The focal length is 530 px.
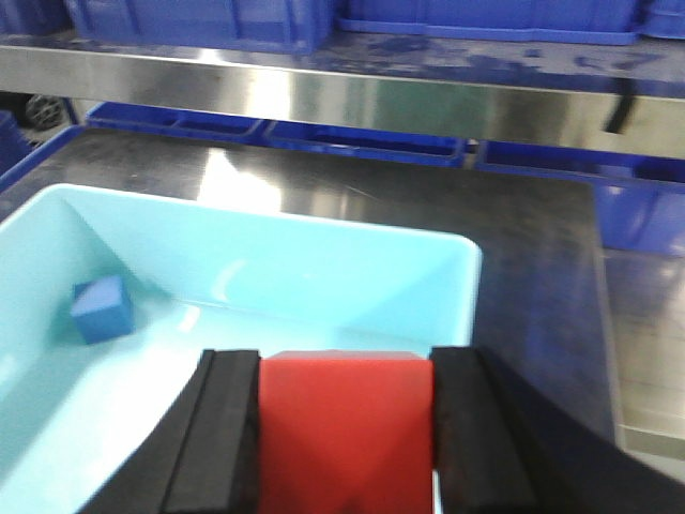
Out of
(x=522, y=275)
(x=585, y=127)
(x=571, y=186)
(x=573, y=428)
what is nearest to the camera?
(x=573, y=428)

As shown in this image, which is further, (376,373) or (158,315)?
(158,315)

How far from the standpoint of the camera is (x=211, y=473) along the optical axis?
7.4 cm

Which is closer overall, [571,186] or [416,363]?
[416,363]

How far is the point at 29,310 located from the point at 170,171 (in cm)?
26.3

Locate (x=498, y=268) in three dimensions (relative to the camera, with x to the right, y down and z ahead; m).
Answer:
(0.135, 0.025, 0.459)

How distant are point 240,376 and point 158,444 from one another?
1.9 cm

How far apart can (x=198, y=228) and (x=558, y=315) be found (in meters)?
0.283

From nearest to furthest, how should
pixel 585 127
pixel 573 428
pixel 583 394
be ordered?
pixel 573 428
pixel 583 394
pixel 585 127

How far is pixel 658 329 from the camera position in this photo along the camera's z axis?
0.922 m

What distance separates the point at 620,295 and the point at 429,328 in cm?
75.3

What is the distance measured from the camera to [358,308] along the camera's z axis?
15.46 inches

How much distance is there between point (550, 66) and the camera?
1.799 feet

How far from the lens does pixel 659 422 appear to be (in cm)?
78.4

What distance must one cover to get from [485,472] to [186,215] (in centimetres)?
33.7

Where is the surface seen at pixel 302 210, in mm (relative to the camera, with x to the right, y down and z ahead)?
(-41, -29, 538)

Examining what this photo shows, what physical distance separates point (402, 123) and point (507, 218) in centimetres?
14.4

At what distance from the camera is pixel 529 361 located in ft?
1.264

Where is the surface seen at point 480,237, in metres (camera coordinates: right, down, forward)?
(0.127, -0.002, 0.490)

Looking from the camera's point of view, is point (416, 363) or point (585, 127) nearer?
point (416, 363)

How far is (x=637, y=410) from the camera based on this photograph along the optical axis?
0.801 metres

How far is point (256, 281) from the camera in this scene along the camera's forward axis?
402 millimetres

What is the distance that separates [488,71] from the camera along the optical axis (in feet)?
1.723
